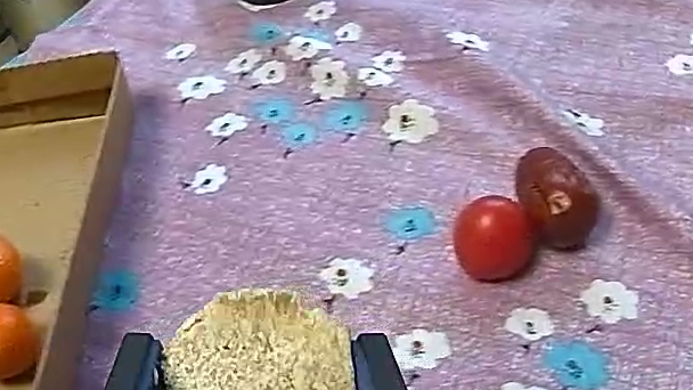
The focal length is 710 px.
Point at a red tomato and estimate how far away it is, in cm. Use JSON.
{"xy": [494, 240], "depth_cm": 24.1}
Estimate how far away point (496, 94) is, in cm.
31.9
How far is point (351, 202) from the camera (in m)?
0.305
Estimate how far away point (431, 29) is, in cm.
36.8
